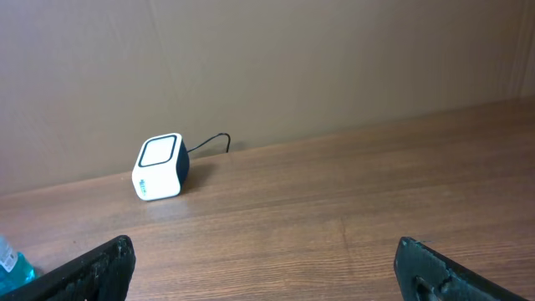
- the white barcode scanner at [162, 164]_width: 11 centimetres
